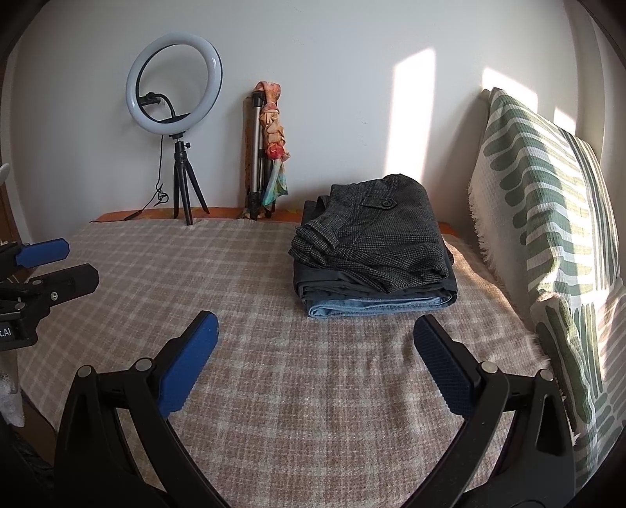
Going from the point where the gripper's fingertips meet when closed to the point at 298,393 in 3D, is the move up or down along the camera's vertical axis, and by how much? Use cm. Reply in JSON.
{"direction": "down", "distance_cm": 12.1}

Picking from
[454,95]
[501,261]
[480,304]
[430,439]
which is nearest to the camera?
[430,439]

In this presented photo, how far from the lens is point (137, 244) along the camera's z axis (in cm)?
45.2

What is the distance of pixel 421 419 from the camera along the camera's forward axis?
190mm

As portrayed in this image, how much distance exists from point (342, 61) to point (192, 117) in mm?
360

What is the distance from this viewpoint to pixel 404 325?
308 mm

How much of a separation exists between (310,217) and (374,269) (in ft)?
0.620

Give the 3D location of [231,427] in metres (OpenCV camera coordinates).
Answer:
(-0.083, 0.181, 0.182)

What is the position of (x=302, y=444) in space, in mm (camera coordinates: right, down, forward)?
(-11, 190, 173)

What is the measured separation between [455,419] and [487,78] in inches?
28.93

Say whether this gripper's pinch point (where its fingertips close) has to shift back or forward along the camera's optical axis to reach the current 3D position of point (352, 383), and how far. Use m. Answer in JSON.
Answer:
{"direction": "forward", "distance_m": 0.105}

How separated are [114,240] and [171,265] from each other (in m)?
0.261

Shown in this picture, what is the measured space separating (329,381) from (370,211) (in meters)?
0.288

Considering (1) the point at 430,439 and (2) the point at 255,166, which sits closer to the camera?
(1) the point at 430,439

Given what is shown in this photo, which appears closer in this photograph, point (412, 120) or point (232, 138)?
point (412, 120)

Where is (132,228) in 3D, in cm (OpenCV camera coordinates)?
(-49.3, -5.2, 51.7)

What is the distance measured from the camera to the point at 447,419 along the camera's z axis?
0.184m

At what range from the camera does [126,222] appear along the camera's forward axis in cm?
54.5

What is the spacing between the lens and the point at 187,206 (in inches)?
20.46

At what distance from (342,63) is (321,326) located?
542mm

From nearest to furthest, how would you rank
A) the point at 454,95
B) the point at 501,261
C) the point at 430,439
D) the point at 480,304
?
the point at 430,439 → the point at 480,304 → the point at 501,261 → the point at 454,95

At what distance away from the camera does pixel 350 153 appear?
0.551m

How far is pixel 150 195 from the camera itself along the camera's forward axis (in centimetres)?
62.4

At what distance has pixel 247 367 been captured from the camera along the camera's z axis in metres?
0.246

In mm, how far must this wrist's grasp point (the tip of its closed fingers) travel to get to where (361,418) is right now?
163

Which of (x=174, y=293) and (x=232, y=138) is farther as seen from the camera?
(x=232, y=138)

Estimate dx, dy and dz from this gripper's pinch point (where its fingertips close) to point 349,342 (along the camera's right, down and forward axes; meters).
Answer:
(0.044, 0.084, 0.157)
